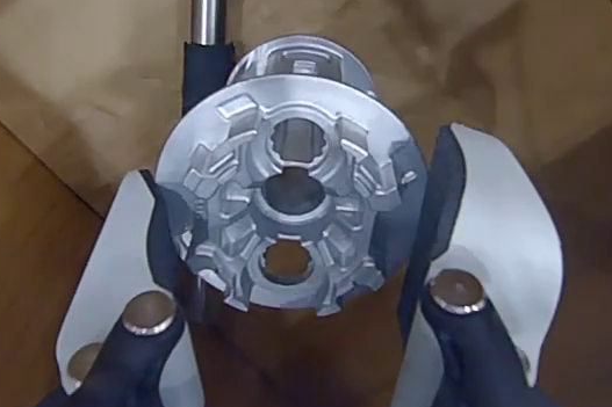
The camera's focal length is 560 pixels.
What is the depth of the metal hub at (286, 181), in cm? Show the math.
Real size ~ 5.2 cm
Opposite edges: (224, 88), (360, 290)
Size in pixels = sqrt((360 - 224)**2 + (290 - 88)**2) = 244 px
Depth = focal length * real size / size in pixels = 560 * 5.2 / 244 = 11.9 cm
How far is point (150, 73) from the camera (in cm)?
20.8
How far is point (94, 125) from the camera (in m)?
0.213
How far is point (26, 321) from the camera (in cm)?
17.0
